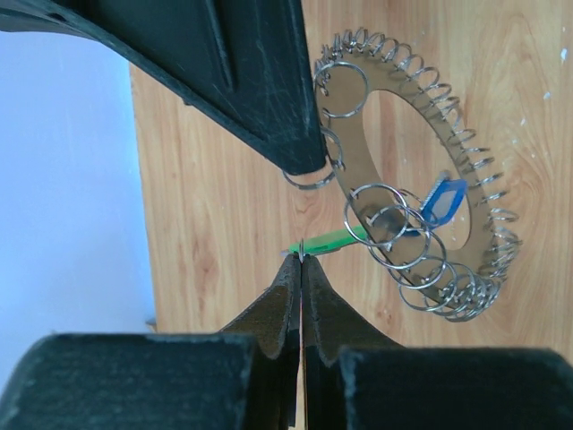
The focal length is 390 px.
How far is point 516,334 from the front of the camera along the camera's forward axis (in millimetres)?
284

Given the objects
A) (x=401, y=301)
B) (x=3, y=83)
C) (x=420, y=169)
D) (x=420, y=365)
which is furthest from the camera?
(x=3, y=83)

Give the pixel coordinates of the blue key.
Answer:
[443, 202]

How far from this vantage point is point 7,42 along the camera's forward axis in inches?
20.51

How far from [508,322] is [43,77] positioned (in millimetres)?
635

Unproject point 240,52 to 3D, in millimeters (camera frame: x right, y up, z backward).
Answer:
(-13, 46, -112)

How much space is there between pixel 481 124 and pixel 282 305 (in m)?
0.254

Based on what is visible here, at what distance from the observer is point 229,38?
11.0 cm

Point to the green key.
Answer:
(326, 240)

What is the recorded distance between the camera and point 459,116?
29.1 cm

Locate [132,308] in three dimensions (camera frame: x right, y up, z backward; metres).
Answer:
(-0.258, -0.157, -0.658)

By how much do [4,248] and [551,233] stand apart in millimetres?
623

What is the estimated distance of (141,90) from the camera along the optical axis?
0.599 metres

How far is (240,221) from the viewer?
18.96 inches

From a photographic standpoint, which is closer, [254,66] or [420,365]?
[420,365]

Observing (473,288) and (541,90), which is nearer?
(473,288)

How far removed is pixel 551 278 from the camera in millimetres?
263

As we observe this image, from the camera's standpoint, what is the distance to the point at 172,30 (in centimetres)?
10.9

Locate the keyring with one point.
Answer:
(421, 125)

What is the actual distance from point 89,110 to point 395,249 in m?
0.593
